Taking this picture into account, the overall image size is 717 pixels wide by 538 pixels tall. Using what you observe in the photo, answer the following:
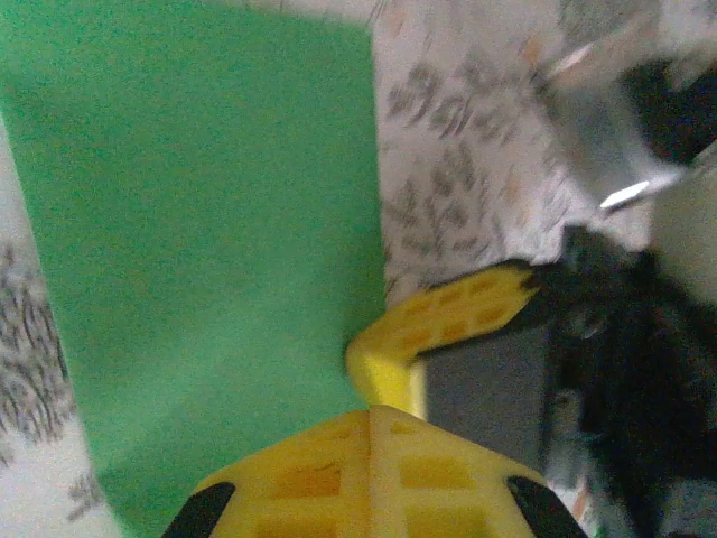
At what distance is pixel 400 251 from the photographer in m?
0.163

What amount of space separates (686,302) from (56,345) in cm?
15.2

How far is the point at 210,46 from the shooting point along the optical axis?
0.107m

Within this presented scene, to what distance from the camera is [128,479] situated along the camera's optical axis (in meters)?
0.109

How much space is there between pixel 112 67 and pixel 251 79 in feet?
0.109

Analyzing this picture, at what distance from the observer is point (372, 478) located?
6.4 cm

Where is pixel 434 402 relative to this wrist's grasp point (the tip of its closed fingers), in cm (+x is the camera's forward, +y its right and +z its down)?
(2.8, 1.8, 0.3)

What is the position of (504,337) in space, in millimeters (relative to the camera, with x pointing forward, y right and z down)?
(111, 36, 17)

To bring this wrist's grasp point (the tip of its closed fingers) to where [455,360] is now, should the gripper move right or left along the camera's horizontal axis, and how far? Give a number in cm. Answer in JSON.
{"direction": "right", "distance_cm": 2.3}

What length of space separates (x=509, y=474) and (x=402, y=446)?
0.69 inches

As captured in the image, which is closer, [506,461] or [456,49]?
[506,461]

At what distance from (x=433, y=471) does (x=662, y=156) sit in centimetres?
8.2

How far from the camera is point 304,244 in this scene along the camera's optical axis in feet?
0.440

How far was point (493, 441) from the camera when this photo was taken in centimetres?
12.3

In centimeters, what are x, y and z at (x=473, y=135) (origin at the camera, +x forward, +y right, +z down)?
(18.2, 4.6, -5.6)

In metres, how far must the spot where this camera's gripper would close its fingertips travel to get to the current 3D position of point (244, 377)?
0.049

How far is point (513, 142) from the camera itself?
0.667 feet

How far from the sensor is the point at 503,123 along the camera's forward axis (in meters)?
0.195

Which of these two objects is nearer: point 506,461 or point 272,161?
point 506,461

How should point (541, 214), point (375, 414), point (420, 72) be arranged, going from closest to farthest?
1. point (375, 414)
2. point (420, 72)
3. point (541, 214)

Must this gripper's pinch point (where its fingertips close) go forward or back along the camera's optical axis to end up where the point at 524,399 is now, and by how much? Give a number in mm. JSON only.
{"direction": "forward", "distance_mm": 22}

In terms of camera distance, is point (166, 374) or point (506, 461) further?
point (166, 374)

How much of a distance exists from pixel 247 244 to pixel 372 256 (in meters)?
0.048

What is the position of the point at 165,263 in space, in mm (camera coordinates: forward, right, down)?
(108, -49, -1)

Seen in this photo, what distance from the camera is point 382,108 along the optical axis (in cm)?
14.7

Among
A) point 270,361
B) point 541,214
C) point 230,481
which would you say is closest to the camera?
point 230,481

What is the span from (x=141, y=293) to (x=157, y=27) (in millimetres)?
62
